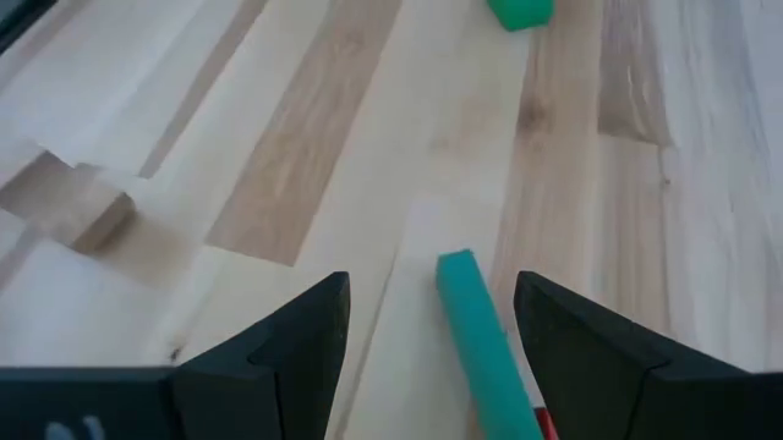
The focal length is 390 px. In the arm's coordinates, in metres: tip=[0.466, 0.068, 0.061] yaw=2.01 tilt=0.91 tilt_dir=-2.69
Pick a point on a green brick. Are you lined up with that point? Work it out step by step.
Green brick: at (469, 330)
Spot straight below the gripper: (423, 345)
Offset right in the image ≈ 0.016 m
Offset up in the image ≈ 0.000 m
Image right, in the arm's axes = (cos(yaw), sin(yaw)) = (cos(2.01), sin(2.01)) = (-0.425, 0.905)
Image up, in the arm's axes = (-sin(yaw), cos(yaw)) = (-0.905, -0.425)
Move = offset right * image right + offset up * image up = 0.016 * (-0.425, 0.905) + 0.000 * (-0.905, -0.425) = (-0.007, 0.014) m
Goal = tip + move = (0.466, 0.068) + (-0.007, 0.014) = (0.459, 0.082) m
Length of the move = sqrt((-0.007)^2 + 0.014^2) = 0.016 m
Lined up (within 0.02 m)? 0.016 < 0.02, so yes
